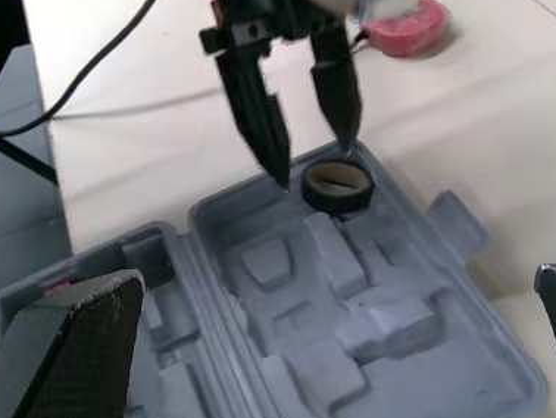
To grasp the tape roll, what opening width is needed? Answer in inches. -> About 1.8in.
